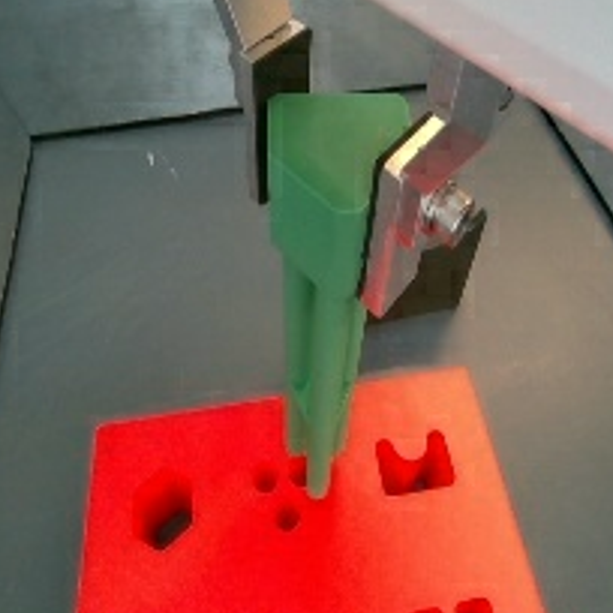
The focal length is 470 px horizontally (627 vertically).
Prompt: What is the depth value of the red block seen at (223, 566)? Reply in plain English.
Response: The depth of the red block seen at (223, 566) is 23.8 cm.

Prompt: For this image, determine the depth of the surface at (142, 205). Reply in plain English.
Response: The estimated depth of the surface at (142, 205) from the camera is 43.6 cm.

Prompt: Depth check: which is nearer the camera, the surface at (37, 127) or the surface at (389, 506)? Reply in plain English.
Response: From the camera's viewpoint, the closer of the surface at (37, 127) and the surface at (389, 506) is the surface at (389, 506).

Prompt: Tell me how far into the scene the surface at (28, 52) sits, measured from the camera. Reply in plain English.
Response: Relative to the camera, the surface at (28, 52) sits at a depth of 45.7 cm.

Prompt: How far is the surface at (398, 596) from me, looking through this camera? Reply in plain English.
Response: The surface at (398, 596) sits 23.3 cm from the camera.

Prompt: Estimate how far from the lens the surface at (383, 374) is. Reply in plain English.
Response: The surface at (383, 374) sits 35.5 cm from the camera.

